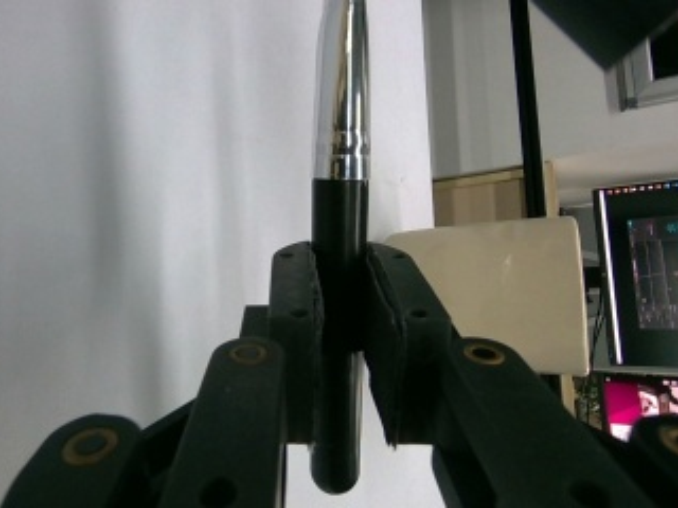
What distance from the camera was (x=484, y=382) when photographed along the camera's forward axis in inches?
2.45

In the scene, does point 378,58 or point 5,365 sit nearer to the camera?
point 5,365

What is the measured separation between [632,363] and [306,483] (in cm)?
169.6

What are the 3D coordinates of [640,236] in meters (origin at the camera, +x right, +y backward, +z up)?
(0.980, -1.588, 0.059)

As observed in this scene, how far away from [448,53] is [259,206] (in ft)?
4.945

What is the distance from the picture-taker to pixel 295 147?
0.204 meters

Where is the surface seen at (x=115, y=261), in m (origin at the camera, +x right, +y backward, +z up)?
(-0.056, -0.111, -0.002)

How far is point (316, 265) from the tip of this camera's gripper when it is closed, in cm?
2.1

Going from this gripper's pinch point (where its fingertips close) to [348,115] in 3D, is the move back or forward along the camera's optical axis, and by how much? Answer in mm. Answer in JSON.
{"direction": "back", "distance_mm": 26}

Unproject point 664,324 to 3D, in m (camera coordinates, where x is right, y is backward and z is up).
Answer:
(1.021, -1.542, -0.224)

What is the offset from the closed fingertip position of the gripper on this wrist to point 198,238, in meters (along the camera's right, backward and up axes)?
(-0.043, -0.027, 0.011)

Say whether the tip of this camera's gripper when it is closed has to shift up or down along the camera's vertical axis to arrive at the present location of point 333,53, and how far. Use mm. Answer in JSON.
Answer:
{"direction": "up", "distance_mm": 44}

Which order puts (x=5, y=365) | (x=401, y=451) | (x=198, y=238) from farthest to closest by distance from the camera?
1. (x=401, y=451)
2. (x=198, y=238)
3. (x=5, y=365)

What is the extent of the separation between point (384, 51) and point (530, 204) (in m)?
0.852

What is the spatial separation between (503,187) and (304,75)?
129.7cm

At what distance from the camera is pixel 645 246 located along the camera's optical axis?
5.187 ft

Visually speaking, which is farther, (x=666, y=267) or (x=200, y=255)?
(x=666, y=267)

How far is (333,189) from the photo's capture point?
8.9 cm

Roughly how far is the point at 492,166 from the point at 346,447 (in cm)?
142.6

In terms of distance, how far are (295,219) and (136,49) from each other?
94 mm

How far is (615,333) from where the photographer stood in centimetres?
159.7

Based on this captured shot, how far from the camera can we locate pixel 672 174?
1.510m

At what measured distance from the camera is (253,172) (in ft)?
0.562

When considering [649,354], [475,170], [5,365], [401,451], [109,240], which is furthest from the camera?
[649,354]

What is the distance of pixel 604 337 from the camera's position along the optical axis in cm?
166.1

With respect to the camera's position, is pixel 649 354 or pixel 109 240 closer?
pixel 109 240

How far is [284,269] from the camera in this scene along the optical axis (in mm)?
89
